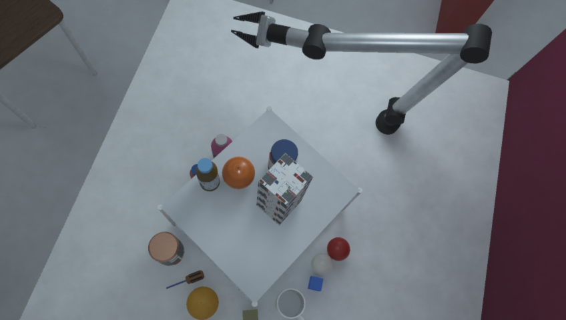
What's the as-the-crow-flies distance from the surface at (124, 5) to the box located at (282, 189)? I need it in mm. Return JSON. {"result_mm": 1928}
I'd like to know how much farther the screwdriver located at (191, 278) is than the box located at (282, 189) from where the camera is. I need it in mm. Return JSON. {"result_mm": 306}
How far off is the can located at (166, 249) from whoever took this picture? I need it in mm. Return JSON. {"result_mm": 1044}
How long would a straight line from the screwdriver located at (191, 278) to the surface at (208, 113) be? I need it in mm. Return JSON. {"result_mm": 480}
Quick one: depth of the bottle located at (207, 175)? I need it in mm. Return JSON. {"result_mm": 902}
